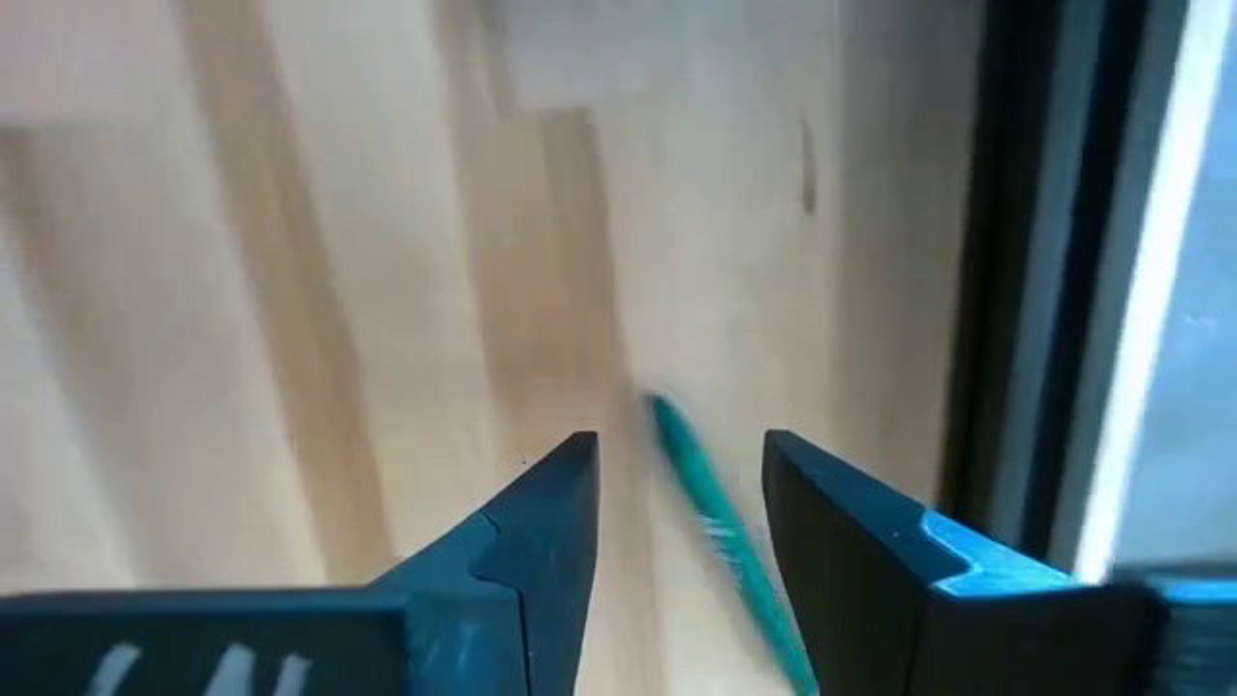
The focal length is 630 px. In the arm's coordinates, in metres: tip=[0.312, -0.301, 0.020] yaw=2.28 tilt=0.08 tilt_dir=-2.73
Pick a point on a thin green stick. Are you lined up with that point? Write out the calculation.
Thin green stick: at (719, 536)
Spot straight below the gripper: (677, 401)
Offset right in the picture: about 0.011 m
Offset up in the picture: about -0.035 m
Picture right, in the arm's axes = (cos(yaw), sin(yaw)) = (cos(2.28), sin(2.28)) = (-0.651, 0.759)
Picture up, in the arm's axes = (-sin(yaw), cos(yaw)) = (-0.759, -0.651)
Move = offset right * picture right + offset up * picture up = 0.011 * (-0.651, 0.759) + (-0.035) * (-0.759, -0.651) = (0.019, 0.031) m
Target = tip + move = (0.312, -0.301) + (0.019, 0.031) = (0.331, -0.270) m
Distance to move = sqrt(0.019^2 + 0.031^2) = 0.036 m
Lined up (within 0.02 m)? 0.036 >= 0.02, so no
